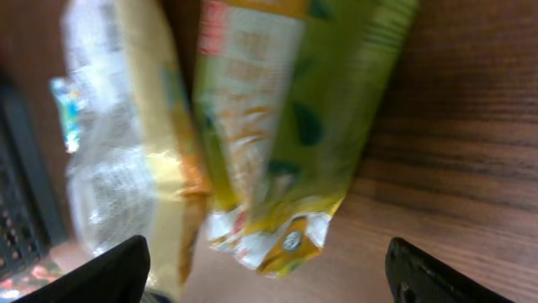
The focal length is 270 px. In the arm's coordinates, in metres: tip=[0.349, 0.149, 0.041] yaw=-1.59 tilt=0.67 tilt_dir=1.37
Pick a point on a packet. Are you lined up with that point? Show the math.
Packet: at (139, 185)
Spot straight below the gripper: (295, 226)
Error right in the image ≈ -0.114 m
Error up in the image ≈ -0.013 m (measured parallel to the ground, though from here the point appears above the landing spot)
Image right, in the arm's axes = (cos(yaw), sin(yaw)) = (cos(-1.59), sin(-1.59)) = (-0.019, -1.000)
Image up, in the arm's axes = (-sin(yaw), cos(yaw)) = (1.000, -0.019)
Move = error right × image right + error up × image up = -0.114 × (-0.019, -1.000) + (-0.013) × (1.000, -0.019) = (-0.011, 0.114) m
Goal = tip + move = (0.349, 0.149) + (-0.011, 0.114) = (0.338, 0.263) m
Distance to move = √((-0.011)² + 0.114²) = 0.115 m
Lined up (within 0.02 m)? 0.115 ≥ 0.02, so no
